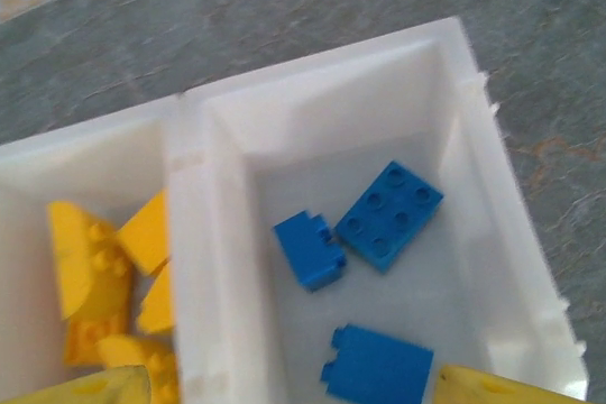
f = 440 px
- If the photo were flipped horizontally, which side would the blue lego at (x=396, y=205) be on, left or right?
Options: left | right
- left
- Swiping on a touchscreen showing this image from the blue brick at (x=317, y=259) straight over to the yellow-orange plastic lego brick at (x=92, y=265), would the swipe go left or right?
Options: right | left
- left
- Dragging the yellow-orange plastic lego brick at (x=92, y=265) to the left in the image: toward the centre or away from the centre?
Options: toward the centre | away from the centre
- away from the centre
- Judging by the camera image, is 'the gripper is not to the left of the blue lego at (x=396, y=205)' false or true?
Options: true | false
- false
